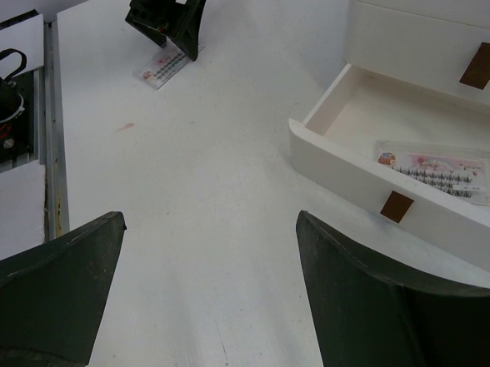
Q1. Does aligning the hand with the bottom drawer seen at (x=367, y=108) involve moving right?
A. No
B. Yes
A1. B.

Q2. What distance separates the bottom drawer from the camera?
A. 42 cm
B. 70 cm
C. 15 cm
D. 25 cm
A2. A.

